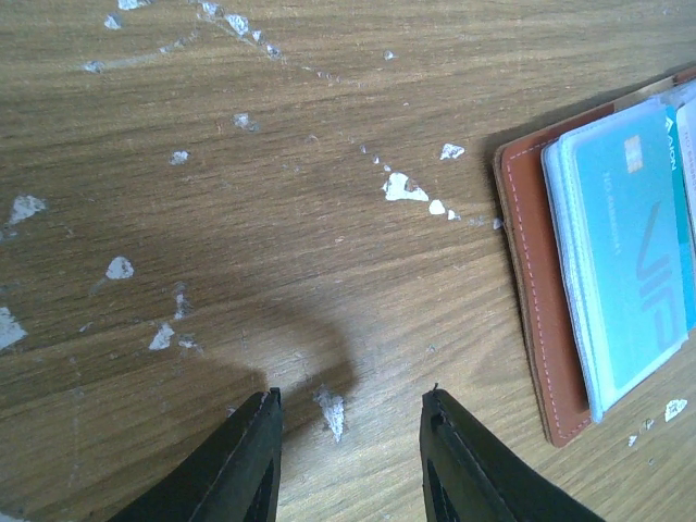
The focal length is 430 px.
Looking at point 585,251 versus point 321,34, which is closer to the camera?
point 321,34

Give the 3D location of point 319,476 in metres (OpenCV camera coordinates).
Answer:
(-0.007, 0.052, 0.105)

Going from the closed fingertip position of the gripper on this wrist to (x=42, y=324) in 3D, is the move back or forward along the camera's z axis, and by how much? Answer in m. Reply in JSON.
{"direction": "back", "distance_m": 0.019}

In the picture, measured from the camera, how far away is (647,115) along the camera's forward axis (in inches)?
5.35

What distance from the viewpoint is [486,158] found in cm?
12.3

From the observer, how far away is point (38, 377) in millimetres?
77

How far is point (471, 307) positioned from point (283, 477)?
0.224 ft

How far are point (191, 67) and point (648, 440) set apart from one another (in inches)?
8.50

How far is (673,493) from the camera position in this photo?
192mm

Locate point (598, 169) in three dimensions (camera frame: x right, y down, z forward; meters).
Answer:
(0.074, -0.028, 0.125)

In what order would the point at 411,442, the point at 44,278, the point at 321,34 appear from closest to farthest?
the point at 44,278, the point at 321,34, the point at 411,442

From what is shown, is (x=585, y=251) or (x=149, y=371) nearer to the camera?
(x=149, y=371)

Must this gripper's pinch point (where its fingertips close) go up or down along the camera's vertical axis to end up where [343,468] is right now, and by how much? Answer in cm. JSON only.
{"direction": "down", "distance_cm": 1.8}

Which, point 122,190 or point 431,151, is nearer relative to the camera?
point 122,190

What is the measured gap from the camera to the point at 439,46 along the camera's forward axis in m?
0.112

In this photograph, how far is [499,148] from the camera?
0.119m

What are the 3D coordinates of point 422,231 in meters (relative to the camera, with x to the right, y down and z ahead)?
(0.020, -0.009, 0.114)

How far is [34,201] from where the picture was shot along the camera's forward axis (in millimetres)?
74

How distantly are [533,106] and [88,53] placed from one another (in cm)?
11.8

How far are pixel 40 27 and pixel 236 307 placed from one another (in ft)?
0.200

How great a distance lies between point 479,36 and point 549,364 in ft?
0.330

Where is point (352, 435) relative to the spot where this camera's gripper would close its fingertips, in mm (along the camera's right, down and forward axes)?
(1, 9, 14)

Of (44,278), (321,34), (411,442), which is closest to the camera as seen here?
(44,278)

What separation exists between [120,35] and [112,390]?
6.7 centimetres

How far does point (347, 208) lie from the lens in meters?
0.103

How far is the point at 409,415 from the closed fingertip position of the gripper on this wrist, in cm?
2.8

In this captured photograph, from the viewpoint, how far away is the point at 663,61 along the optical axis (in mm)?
161
